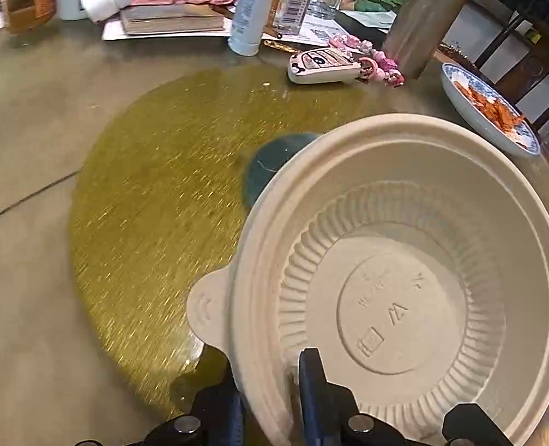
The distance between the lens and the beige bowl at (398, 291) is 14.5 cm.
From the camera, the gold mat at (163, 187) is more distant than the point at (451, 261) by 4.2 cm.
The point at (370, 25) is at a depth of 43.0 cm.
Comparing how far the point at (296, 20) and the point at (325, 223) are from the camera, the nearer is the point at (325, 223).
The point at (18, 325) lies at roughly 14.4 cm from the camera.
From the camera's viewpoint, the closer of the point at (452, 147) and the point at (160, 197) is the point at (452, 147).
